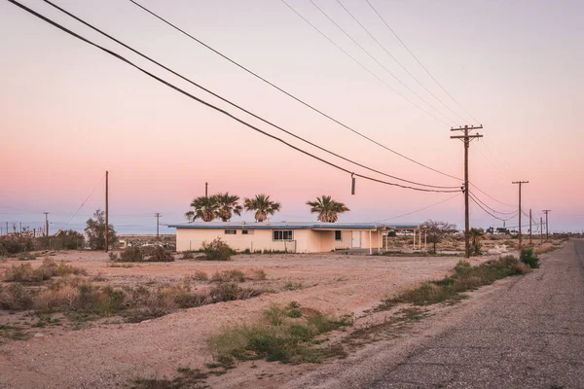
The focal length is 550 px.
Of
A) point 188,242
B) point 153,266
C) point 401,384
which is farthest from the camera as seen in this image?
point 188,242

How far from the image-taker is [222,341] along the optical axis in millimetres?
11617

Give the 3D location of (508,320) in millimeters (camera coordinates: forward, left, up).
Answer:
(14969, -5844, -3401)

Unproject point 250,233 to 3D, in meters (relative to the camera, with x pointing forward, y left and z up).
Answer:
(57.31, 4.27, -4.07)

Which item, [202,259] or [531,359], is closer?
[531,359]

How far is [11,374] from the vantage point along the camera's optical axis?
9062 millimetres

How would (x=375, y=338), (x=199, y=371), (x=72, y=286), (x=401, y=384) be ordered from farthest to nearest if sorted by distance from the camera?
(x=72, y=286), (x=375, y=338), (x=199, y=371), (x=401, y=384)

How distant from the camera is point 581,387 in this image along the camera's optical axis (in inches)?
326

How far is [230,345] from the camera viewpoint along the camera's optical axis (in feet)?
37.7

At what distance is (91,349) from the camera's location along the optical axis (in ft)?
36.4

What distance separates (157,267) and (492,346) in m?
28.4

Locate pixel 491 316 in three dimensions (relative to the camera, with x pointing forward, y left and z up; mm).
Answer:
(15820, -5677, -3484)

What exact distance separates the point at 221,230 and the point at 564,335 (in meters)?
47.4

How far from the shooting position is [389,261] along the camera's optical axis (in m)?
44.0

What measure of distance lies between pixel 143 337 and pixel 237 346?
229cm

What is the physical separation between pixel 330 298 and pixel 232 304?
157 inches

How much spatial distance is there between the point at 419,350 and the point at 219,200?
201ft

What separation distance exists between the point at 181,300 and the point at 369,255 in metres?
35.6

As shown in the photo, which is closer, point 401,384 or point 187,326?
point 401,384

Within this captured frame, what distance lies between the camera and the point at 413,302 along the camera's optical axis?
19984 mm

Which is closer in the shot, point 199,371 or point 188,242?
point 199,371

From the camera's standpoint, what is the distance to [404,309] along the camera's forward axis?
18156mm

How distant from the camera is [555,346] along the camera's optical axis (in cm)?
1132
